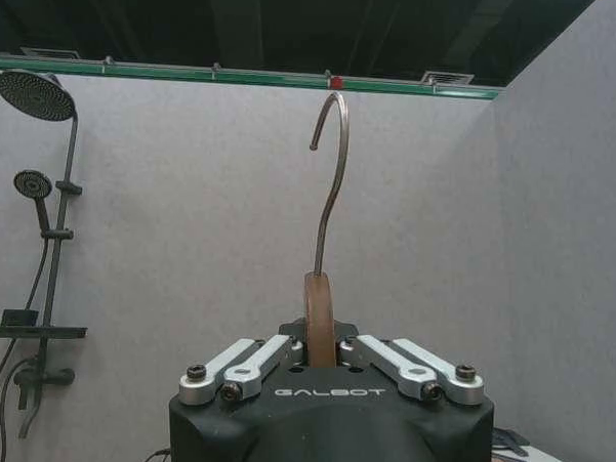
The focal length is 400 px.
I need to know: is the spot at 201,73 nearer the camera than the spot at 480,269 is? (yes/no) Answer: no
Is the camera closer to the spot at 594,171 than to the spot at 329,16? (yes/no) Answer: yes
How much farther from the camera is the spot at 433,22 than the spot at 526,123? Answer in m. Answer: approximately 2.12m
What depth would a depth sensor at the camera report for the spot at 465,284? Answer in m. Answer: approximately 1.65m
